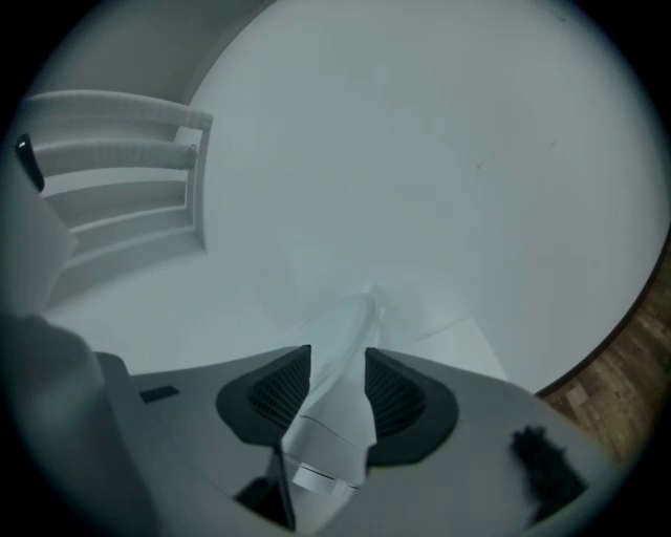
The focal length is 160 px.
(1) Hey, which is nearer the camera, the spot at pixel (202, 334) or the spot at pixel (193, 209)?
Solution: spot at pixel (202, 334)
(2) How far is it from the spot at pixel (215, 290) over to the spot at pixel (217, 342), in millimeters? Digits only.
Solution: 255
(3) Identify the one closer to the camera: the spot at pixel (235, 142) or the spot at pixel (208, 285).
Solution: spot at pixel (235, 142)
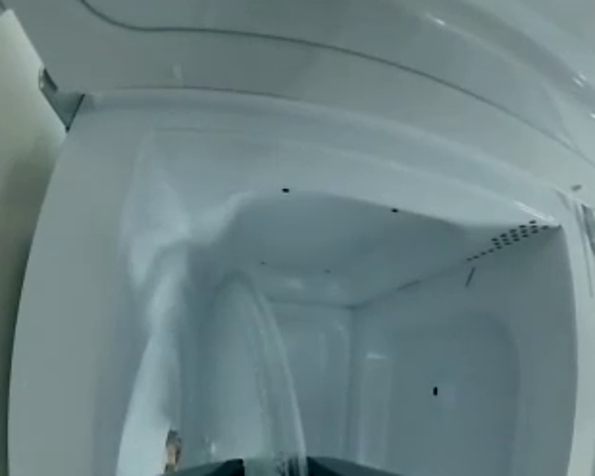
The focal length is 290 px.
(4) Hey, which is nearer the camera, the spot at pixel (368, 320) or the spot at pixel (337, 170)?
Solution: spot at pixel (337, 170)
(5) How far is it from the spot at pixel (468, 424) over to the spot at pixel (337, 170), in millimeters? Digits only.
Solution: 165
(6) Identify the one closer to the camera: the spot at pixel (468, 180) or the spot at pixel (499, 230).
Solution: spot at pixel (468, 180)
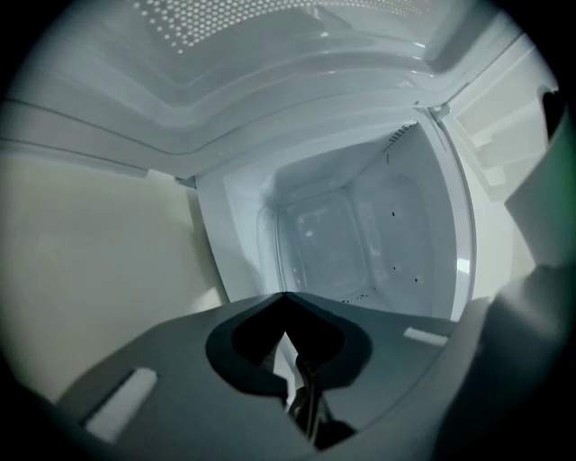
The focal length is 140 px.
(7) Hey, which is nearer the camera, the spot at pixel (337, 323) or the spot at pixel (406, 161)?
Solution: spot at pixel (337, 323)
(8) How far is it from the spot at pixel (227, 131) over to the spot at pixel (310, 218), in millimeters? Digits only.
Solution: 277
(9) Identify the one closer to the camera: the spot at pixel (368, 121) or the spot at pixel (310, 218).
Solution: spot at pixel (368, 121)
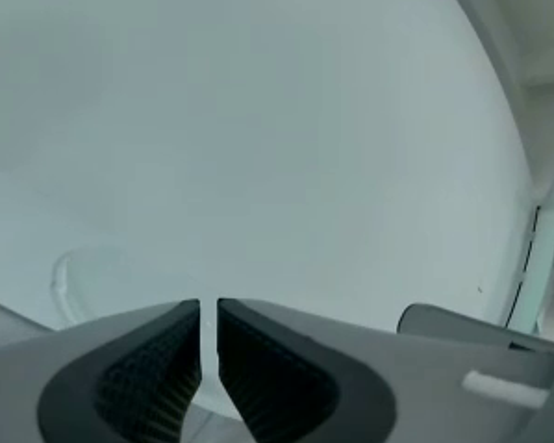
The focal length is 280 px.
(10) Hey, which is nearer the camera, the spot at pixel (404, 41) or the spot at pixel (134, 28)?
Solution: spot at pixel (134, 28)
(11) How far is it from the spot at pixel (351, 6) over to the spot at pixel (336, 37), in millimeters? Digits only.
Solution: 144
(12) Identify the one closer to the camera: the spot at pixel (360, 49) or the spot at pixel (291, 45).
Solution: spot at pixel (291, 45)
